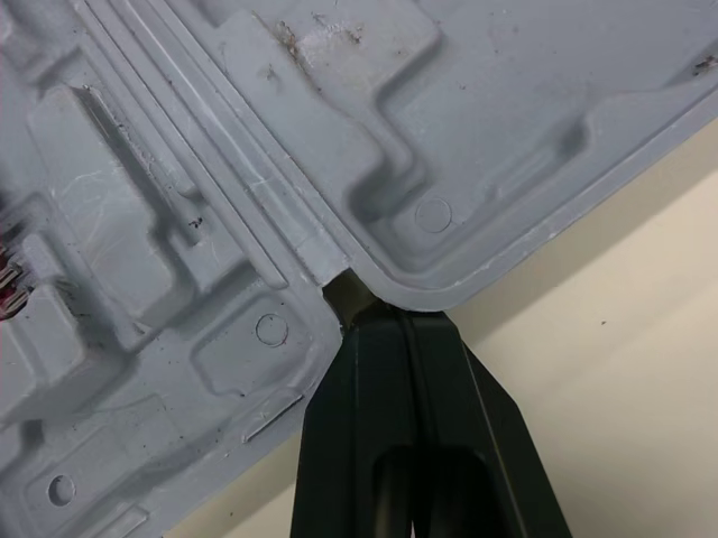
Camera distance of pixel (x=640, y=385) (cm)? Around 10.3 centimeters.
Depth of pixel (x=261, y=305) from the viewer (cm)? Around 10.2 centimeters.
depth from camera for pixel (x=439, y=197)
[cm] Around 9.8 centimeters.
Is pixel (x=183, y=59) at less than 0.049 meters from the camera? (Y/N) N.
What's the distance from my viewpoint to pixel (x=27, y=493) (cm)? Around 11.1 centimeters.
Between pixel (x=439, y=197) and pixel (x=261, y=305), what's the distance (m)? Around 0.047 meters.
